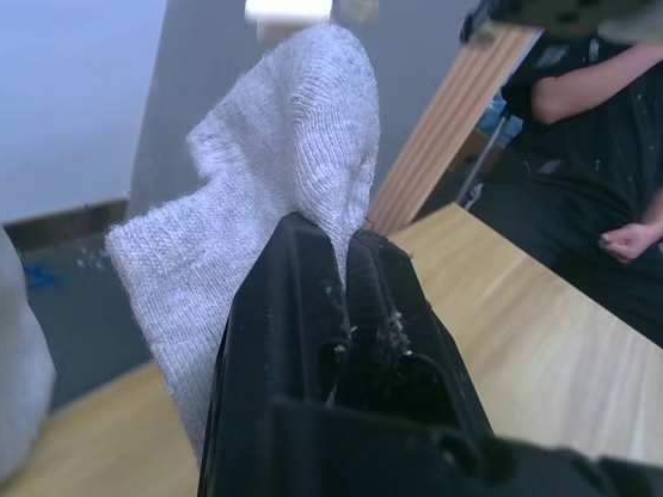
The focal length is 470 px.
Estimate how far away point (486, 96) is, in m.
0.419
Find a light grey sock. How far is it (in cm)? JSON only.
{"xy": [287, 145], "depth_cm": 10.0}
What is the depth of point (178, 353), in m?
0.093
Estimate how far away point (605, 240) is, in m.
0.945
